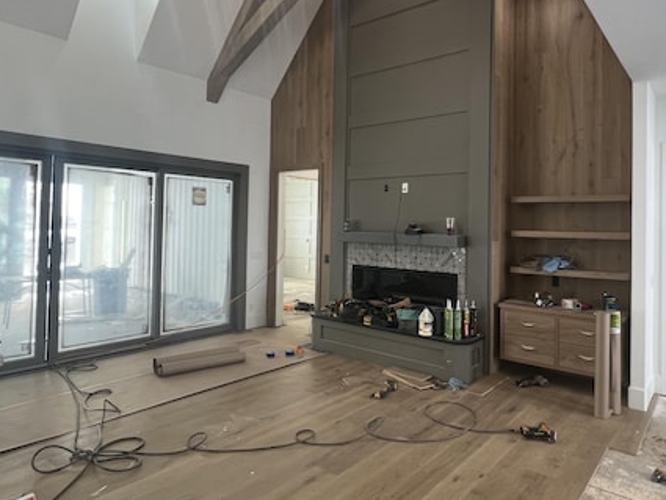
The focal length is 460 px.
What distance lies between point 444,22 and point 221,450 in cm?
457

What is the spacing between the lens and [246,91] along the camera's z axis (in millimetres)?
6565

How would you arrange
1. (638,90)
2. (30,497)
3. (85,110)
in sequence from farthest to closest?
(85,110), (638,90), (30,497)

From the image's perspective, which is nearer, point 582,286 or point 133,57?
point 582,286

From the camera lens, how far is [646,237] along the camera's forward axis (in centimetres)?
352

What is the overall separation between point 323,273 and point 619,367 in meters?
3.79

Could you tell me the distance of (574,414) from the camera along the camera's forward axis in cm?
356

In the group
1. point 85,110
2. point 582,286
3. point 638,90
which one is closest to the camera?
point 638,90

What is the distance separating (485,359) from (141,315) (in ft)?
13.4

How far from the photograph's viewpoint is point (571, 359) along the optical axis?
155 inches

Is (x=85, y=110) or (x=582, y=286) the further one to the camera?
(x=85, y=110)

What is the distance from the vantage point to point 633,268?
11.8 feet

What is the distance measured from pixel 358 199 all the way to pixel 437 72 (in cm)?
182

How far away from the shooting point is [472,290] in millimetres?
4621

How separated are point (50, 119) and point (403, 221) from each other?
12.5 feet

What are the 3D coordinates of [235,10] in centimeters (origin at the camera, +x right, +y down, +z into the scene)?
(-116, -293, 552)

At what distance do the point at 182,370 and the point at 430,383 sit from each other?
2443 mm

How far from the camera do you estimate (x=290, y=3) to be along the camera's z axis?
17.8 ft

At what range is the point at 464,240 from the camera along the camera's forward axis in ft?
15.1

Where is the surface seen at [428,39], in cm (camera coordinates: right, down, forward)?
(110, -240, 494)

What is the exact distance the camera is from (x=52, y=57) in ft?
15.9

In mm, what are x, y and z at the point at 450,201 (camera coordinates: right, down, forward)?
(1299, -536, 4832)

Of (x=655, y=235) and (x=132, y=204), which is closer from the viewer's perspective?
(x=655, y=235)
